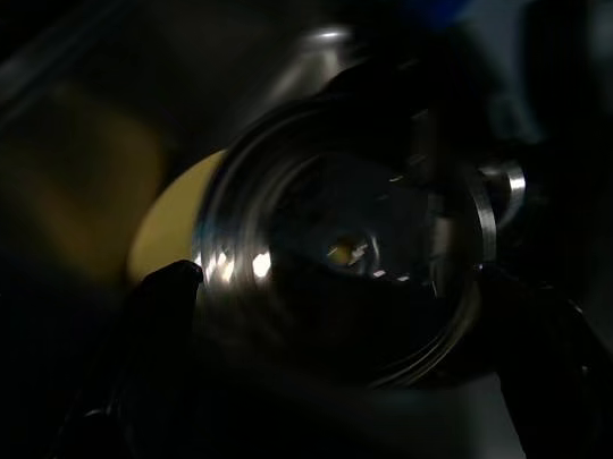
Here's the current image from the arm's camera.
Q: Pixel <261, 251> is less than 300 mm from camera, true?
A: Yes.
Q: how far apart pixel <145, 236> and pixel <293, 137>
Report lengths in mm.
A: 215 mm.
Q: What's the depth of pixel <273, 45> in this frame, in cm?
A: 50 cm.
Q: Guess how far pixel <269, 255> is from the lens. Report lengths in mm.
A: 234 mm.
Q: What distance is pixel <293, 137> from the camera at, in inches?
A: 10 in.
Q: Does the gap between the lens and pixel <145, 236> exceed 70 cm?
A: No.
